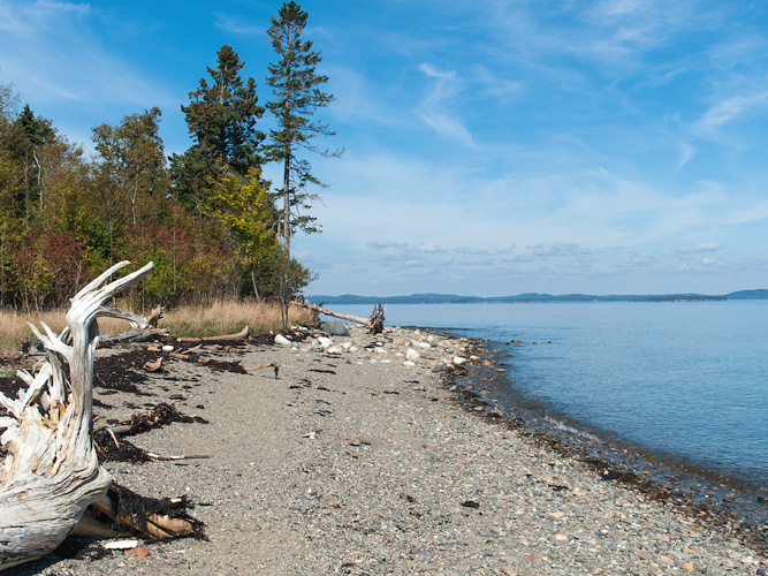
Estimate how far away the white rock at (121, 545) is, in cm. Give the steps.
Edge pixels: (101, 546), (141, 542)
True size ≈ 35.0 cm
Size in the image = √((141 − 101)² + (546 − 542)²) = 40 px
Focal length ≈ 570 px
Distance = focal length × true size / size in the image = 570 × 35.0 / 40 = 498.8 cm
